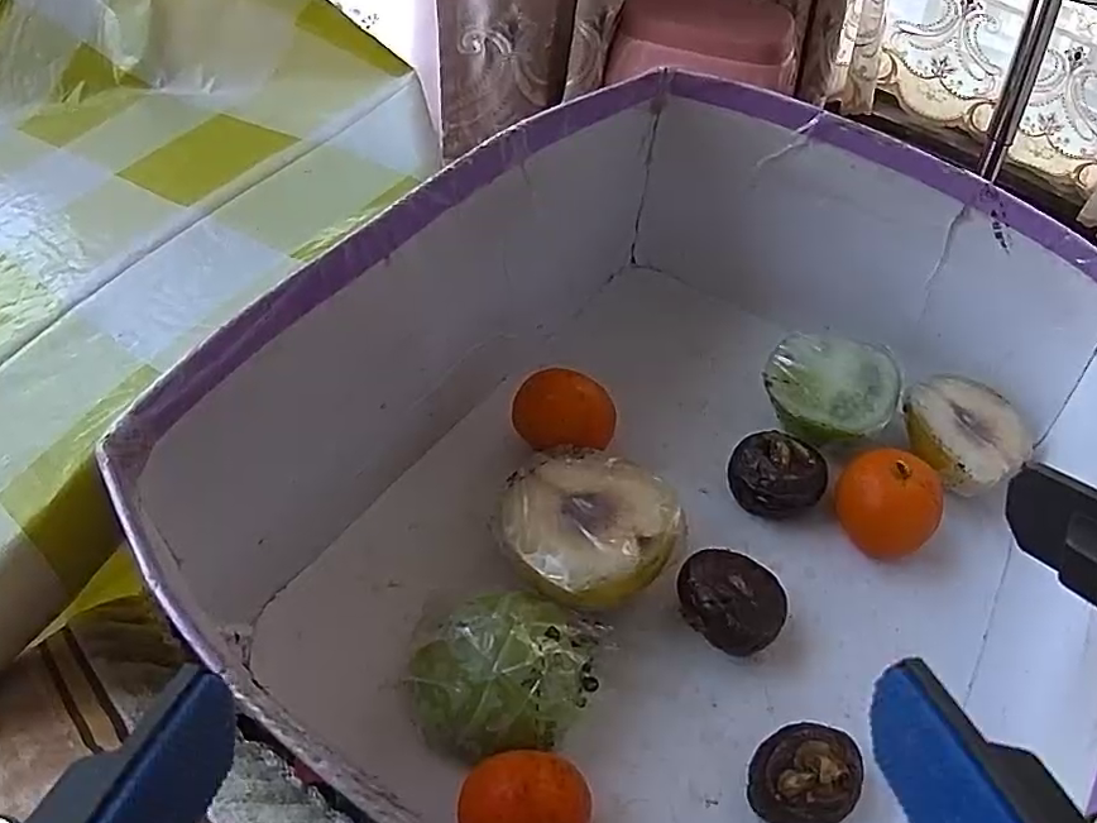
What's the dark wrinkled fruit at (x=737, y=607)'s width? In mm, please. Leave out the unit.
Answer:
41
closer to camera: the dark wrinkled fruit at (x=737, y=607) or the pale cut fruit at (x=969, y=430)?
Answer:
dark wrinkled fruit
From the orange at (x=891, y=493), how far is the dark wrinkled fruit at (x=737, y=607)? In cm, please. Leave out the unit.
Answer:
8.6
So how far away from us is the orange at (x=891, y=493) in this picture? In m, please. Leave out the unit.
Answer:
0.285
